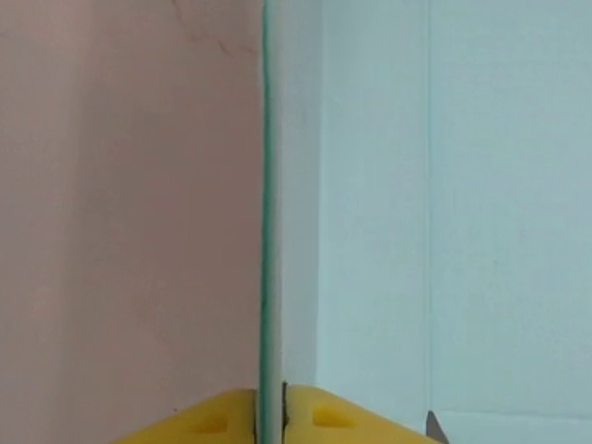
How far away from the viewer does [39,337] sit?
0.279 m

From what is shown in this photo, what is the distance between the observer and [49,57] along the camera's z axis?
30.6 centimetres

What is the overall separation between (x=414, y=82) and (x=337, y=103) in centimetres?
3.0

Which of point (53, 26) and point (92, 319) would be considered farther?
point (53, 26)

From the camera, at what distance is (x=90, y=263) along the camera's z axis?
276 millimetres

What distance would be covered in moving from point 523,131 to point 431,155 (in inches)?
1.16

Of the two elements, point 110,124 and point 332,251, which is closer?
point 332,251

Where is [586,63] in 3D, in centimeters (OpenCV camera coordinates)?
(9.1, -5.0, 20.1)

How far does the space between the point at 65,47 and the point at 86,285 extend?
12.0cm

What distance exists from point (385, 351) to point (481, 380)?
0.100ft

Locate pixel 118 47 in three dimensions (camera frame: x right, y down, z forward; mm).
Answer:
(-84, -83, 292)

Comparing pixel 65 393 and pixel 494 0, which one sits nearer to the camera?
pixel 494 0

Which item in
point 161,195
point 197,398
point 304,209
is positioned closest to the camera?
point 304,209

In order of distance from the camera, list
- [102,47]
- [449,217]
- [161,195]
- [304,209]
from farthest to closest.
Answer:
[102,47], [161,195], [449,217], [304,209]

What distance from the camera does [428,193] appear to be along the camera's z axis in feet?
0.667

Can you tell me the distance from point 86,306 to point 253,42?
5.33 inches

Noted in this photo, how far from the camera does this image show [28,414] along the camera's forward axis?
0.900 feet

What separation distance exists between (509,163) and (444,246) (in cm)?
3.3

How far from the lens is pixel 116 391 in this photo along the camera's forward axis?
10.28 inches

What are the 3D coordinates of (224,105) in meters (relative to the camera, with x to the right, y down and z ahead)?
(-0.031, -0.050, 0.266)

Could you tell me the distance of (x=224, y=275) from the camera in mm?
253

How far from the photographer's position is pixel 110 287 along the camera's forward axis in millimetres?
271

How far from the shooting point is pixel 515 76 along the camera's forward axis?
20.5 centimetres
